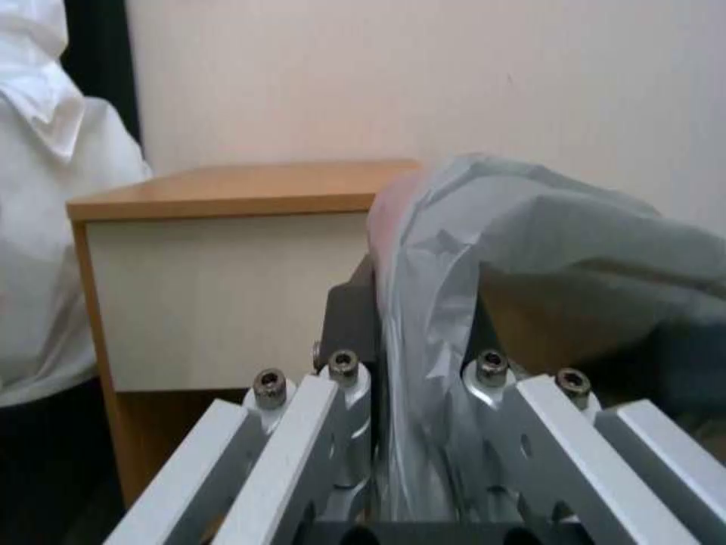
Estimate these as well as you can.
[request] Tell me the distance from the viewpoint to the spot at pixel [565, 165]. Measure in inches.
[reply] 26.7 in
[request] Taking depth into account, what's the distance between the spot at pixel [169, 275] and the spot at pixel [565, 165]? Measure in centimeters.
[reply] 66.5 cm
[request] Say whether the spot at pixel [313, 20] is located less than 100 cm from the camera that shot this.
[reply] yes
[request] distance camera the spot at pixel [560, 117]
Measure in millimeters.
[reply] 658 mm
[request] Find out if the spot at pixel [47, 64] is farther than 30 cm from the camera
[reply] yes
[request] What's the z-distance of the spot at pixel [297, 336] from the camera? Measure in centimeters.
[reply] 39.6 cm
